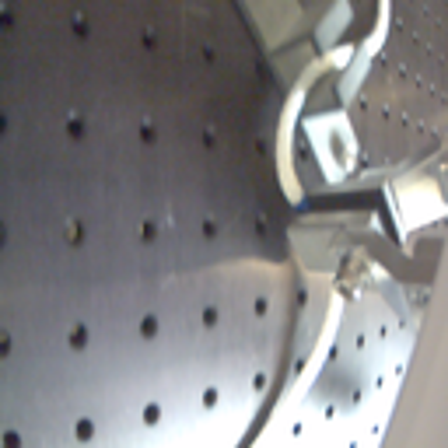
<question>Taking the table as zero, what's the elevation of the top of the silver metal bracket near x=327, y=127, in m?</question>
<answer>0.029</answer>
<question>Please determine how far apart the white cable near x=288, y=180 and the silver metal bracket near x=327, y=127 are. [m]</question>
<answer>0.038</answer>
